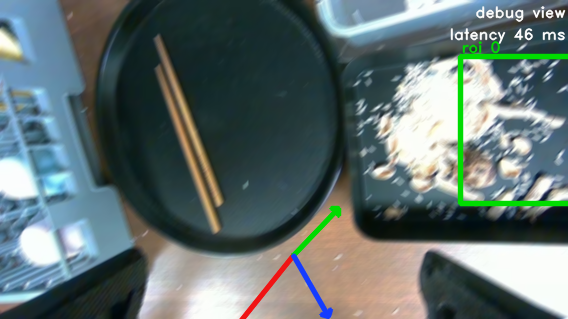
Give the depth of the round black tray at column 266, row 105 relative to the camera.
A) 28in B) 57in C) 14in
C
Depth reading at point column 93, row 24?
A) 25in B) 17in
B
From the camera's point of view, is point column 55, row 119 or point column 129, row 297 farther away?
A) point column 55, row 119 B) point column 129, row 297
A
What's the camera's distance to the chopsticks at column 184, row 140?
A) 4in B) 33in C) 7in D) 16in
D
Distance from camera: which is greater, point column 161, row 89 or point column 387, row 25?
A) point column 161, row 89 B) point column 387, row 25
A
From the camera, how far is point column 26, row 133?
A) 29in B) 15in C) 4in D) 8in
B
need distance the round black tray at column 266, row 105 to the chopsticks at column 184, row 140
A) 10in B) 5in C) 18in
B
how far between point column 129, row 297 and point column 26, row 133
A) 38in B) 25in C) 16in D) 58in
C
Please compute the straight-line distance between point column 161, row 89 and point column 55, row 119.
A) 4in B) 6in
B
